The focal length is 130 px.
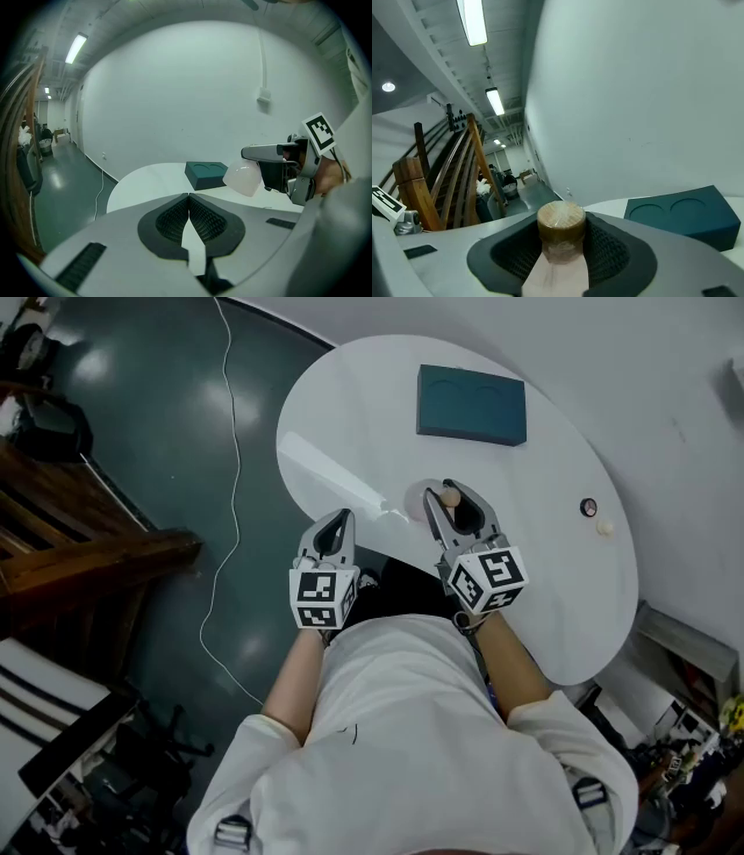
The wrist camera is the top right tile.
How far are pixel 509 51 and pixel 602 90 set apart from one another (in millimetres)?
1754

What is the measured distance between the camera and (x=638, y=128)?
45.8 centimetres

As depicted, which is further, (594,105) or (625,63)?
(594,105)

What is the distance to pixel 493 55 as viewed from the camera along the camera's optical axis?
5.001 ft

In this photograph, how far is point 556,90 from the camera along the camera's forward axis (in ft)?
3.519

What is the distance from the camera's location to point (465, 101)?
6.678ft

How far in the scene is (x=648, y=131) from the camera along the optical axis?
1.367 feet

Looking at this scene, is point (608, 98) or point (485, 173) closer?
point (608, 98)

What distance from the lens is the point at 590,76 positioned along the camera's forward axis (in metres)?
0.619

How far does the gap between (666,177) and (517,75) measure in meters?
2.671

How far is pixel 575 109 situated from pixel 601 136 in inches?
11.46

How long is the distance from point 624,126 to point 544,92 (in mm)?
1105

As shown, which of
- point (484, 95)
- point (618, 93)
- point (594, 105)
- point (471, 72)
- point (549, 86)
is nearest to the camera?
point (618, 93)

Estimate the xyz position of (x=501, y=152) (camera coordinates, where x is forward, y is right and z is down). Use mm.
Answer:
(4771, -2195, 123)

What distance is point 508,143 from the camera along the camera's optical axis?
184.99 inches

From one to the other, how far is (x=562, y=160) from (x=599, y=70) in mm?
1133

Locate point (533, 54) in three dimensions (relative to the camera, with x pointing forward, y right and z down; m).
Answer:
(1.310, -0.292, -1.097)

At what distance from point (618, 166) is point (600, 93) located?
39.5 cm

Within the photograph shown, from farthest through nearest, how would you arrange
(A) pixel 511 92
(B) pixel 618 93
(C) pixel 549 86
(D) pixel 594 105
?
(A) pixel 511 92, (C) pixel 549 86, (D) pixel 594 105, (B) pixel 618 93

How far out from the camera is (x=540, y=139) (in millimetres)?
2454

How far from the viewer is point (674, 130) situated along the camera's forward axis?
323 mm

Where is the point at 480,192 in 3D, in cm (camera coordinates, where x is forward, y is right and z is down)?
(193.2, -132.1, 73.5)

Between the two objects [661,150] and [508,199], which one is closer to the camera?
[661,150]
